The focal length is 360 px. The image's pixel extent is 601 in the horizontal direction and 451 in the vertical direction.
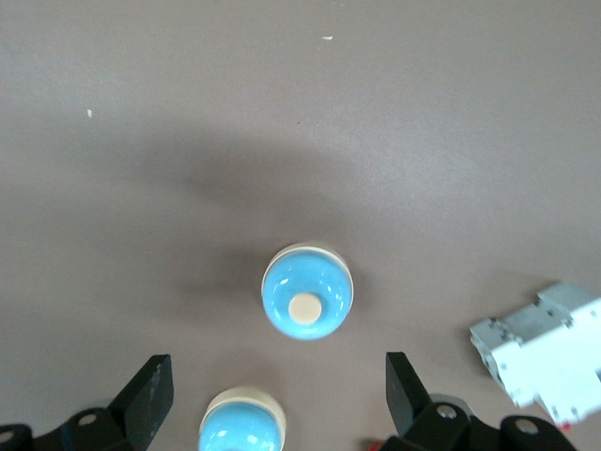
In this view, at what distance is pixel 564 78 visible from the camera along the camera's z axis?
0.725ft

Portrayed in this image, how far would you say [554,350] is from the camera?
0.215 m

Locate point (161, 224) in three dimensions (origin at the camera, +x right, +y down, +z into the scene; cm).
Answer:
(-9.8, -0.2, 25.3)

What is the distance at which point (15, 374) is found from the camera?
0.915 ft

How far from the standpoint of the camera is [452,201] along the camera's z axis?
23.9 centimetres

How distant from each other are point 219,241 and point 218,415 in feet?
0.397

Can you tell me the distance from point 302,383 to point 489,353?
0.424ft

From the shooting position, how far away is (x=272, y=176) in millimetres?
243

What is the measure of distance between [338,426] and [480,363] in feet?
0.372

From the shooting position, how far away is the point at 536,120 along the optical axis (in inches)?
8.90

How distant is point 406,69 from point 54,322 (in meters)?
0.306

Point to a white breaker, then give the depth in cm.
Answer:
(544, 352), 21.6 cm

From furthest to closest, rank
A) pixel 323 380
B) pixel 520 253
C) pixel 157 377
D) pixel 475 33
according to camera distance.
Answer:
pixel 323 380
pixel 520 253
pixel 475 33
pixel 157 377

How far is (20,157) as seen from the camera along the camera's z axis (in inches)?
9.85

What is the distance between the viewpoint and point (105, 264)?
0.260 m

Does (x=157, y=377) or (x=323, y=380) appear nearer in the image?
(x=157, y=377)

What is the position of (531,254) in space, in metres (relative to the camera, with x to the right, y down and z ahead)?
(0.153, 0.018, 0.241)

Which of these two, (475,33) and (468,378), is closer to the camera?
(475,33)
